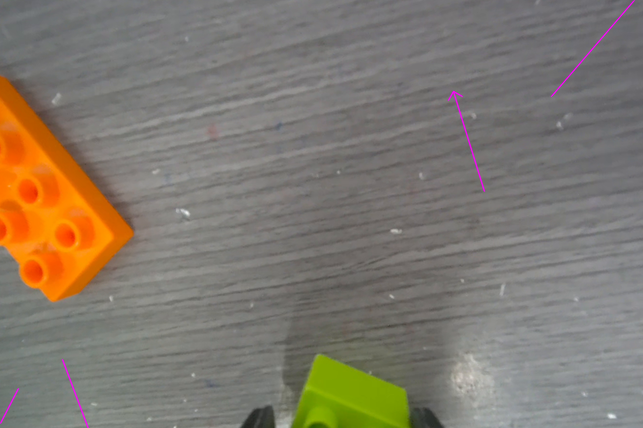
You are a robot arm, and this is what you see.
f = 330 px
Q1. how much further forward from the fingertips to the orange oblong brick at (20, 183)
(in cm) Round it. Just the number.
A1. 3

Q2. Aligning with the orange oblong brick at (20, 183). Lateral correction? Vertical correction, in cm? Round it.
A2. left by 10, up by 6

